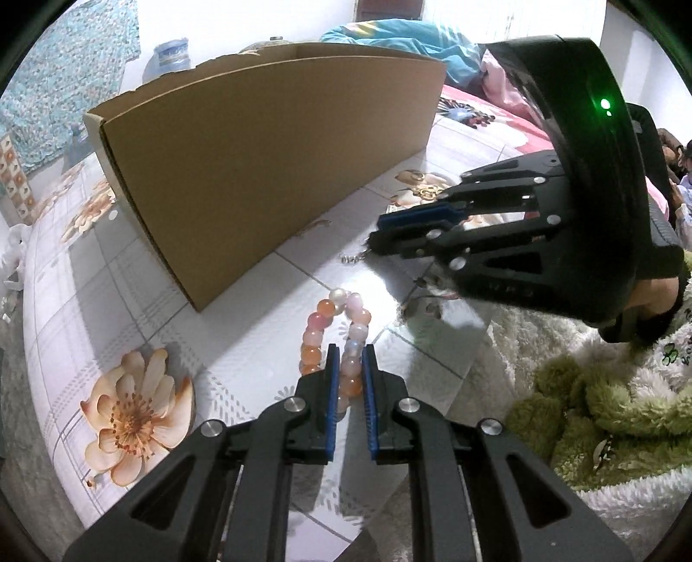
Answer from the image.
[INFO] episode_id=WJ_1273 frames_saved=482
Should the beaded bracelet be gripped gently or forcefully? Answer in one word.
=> Gently
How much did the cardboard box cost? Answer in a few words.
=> Can't tell from the photo.
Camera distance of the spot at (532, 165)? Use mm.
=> 110 mm.
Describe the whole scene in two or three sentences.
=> A gripper with two dark jaws holds a loop of beads over a pale surface printed with flowers and tile-like lines. A brown cardboard box stands behind it, and a second black gripper with a green light reaches in from the right. Colourful fabrics and a pale wall are in the background.
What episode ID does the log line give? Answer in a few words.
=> WJ_1273
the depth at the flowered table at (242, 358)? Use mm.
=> 124 mm.
